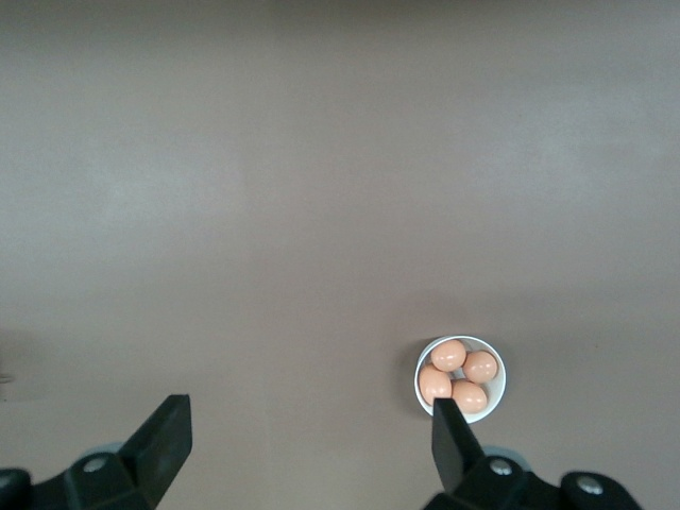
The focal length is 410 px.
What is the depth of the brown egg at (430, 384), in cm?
54.7
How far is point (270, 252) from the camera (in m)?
0.561
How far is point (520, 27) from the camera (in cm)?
53.9
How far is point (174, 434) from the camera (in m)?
0.135
